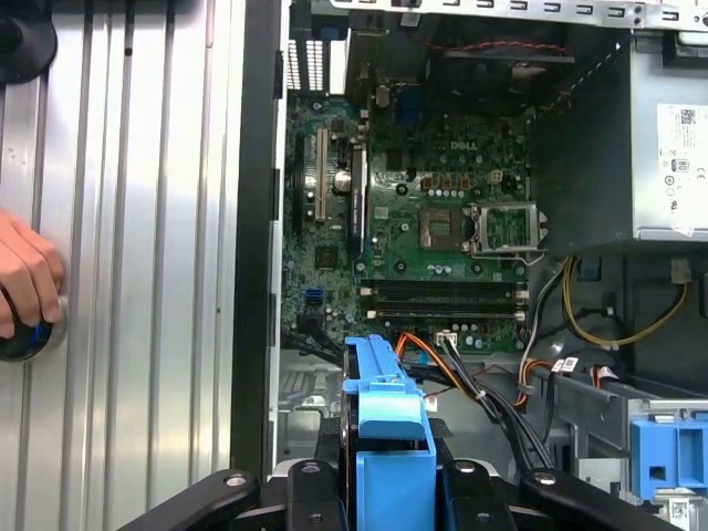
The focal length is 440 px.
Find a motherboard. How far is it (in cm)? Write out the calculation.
Pixel: (409, 210)
Edge pixels: (398, 333), (416, 116)
Span in pixels = √((416 − 398)² + (333 − 116)²) = 218 px
Physical span ≈ 20.9 cm
Depth = focal length × physical span / span in pixels = 440 × 20.9 / 218 = 42.2 cm
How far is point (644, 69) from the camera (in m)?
0.30
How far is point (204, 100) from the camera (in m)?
0.44
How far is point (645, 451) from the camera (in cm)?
27.3
